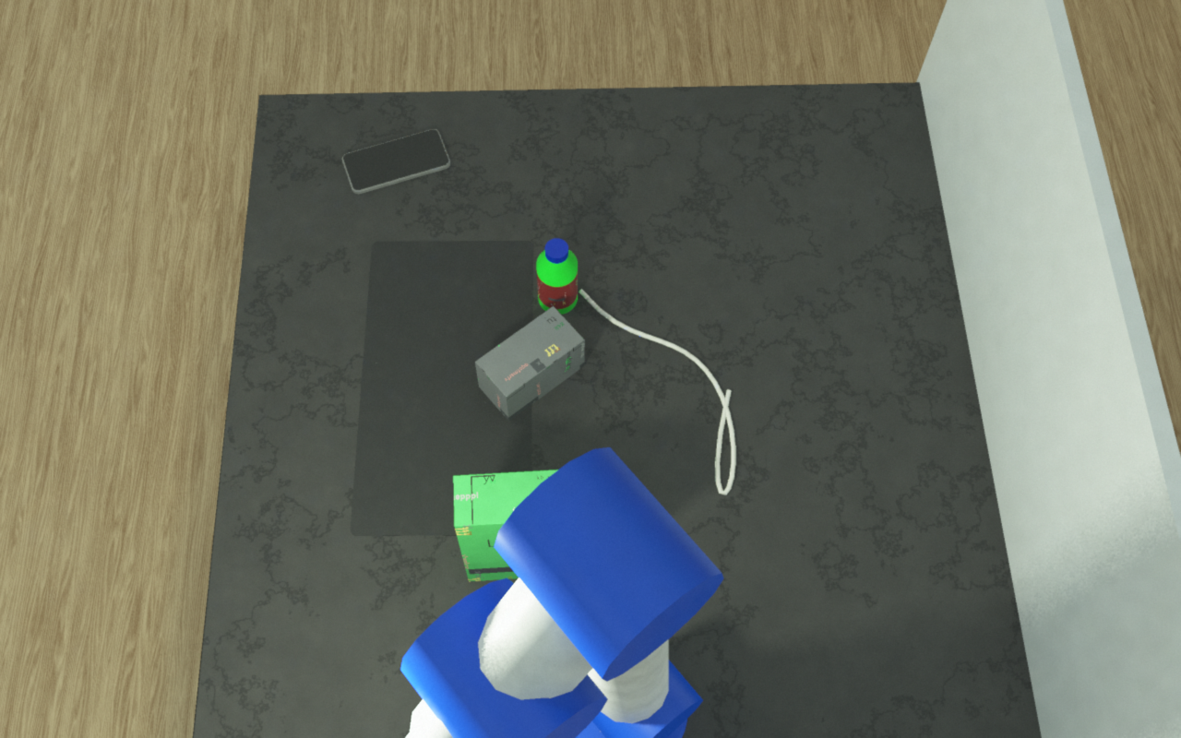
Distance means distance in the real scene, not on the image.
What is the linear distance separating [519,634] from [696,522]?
2.445 feet

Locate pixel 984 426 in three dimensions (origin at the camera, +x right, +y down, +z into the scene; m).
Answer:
(0.513, 0.075, 1.638)

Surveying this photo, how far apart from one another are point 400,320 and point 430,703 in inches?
33.55

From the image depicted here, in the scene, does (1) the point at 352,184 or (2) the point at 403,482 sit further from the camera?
(1) the point at 352,184

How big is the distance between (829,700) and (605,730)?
31.1 centimetres

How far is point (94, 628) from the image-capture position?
2195mm

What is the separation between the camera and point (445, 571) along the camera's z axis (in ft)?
5.081

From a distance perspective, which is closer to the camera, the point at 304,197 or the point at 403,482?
the point at 403,482

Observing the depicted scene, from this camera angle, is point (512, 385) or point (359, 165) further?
point (359, 165)

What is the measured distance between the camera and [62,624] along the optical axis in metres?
2.198

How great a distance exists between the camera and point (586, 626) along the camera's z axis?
0.801 metres

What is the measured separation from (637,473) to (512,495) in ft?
0.902

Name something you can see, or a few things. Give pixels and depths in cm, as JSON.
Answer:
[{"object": "phone", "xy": [396, 160], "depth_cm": 180.7}, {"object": "bottle", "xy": [557, 277], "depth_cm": 162.6}]

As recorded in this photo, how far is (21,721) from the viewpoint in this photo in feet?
6.967

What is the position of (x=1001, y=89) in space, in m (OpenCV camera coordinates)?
(0.505, -0.344, 1.548)

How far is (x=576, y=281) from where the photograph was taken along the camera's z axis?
166.3 centimetres

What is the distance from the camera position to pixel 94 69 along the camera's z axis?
2.734 m

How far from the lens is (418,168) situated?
5.912ft
